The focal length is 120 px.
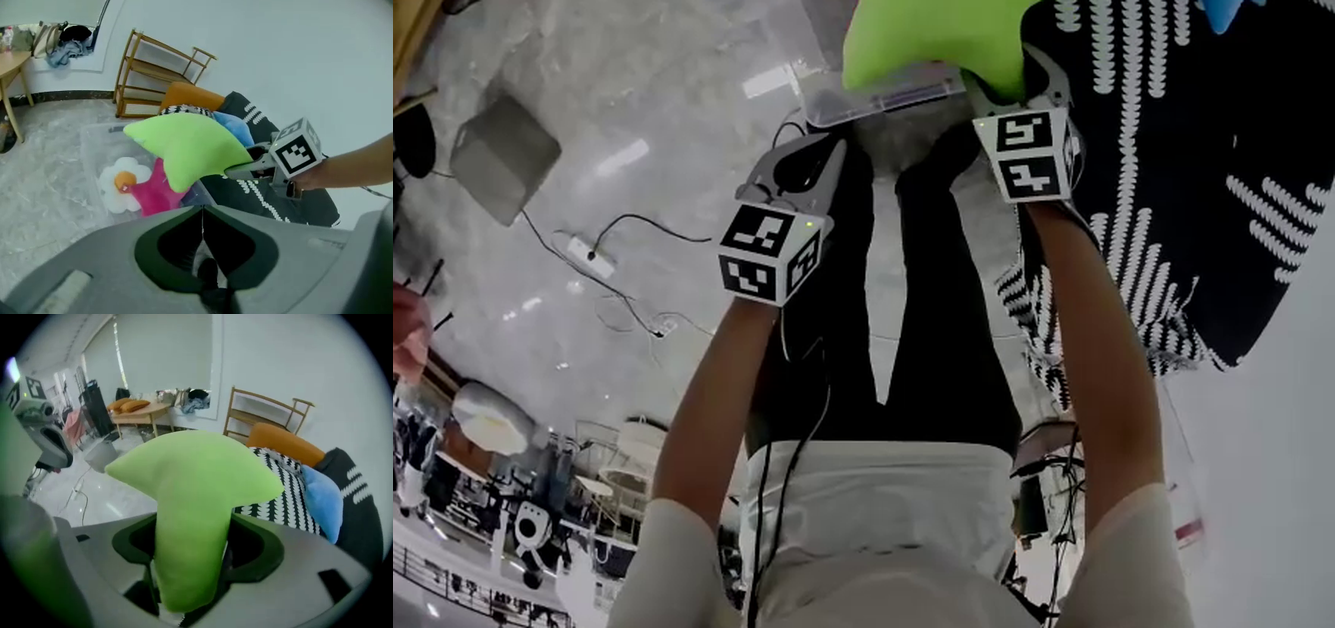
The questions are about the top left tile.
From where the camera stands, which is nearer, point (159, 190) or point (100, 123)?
point (159, 190)

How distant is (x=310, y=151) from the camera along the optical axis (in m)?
0.134

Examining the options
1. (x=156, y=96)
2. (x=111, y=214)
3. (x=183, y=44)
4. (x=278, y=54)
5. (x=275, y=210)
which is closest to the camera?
(x=111, y=214)

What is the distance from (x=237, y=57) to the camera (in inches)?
34.63

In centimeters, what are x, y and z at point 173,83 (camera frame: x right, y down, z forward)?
(-13.6, -42.4, 59.9)

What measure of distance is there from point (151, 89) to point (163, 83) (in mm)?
162

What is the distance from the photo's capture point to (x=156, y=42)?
553 mm

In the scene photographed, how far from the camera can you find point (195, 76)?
1240 millimetres

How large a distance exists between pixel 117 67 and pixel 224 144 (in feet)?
3.961

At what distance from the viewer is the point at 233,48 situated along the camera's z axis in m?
0.871

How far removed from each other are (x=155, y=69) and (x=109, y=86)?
1.569 feet

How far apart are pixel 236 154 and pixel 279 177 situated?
0.317ft

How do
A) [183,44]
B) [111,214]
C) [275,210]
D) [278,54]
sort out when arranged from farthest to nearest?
[183,44]
[278,54]
[275,210]
[111,214]

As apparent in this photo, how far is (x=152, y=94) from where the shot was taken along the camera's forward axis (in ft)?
3.890

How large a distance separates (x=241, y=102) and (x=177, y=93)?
2.030 feet

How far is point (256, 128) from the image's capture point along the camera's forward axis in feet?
2.917

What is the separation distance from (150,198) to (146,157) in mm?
358

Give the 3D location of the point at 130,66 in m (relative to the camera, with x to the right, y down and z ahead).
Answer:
(-0.467, -0.610, 0.612)

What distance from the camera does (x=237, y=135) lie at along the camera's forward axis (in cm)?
71.0

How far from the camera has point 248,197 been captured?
0.551 metres

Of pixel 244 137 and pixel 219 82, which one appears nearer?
pixel 244 137

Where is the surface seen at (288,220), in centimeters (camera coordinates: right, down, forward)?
(57.4, 42.0, 58.2)

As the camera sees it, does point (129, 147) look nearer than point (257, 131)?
Yes
